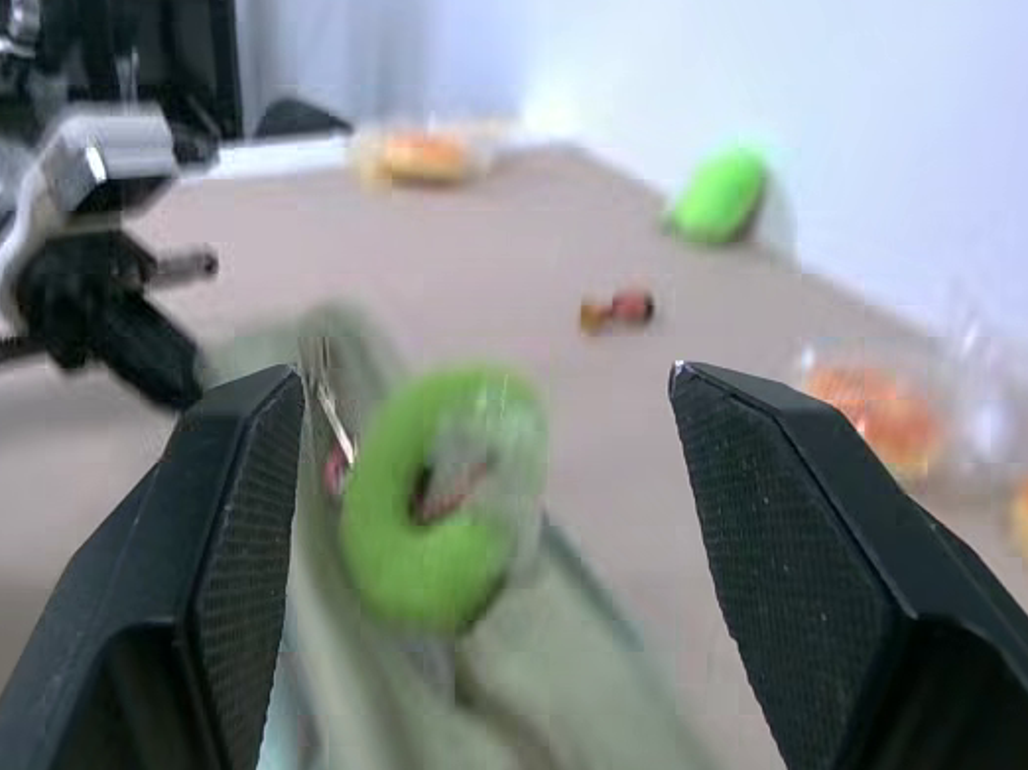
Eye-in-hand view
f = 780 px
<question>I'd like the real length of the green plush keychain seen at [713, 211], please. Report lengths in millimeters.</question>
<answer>approx. 102 mm</answer>
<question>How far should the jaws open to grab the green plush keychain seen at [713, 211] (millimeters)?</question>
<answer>approx. 65 mm</answer>
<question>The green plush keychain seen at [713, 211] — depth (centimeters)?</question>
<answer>approx. 74.5 cm</answer>
